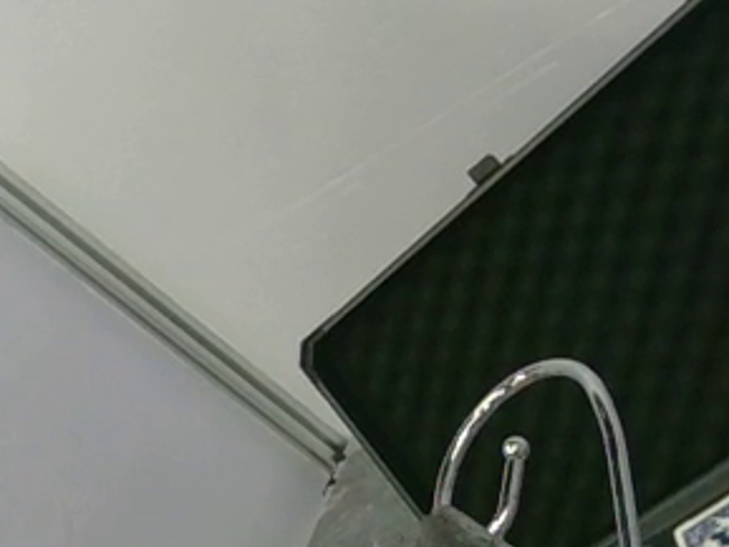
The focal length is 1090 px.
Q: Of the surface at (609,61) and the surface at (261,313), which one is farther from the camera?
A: I'd go with the surface at (261,313).
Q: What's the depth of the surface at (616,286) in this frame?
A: That's 642 mm.
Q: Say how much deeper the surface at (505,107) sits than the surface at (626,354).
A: Around 103 mm deeper.
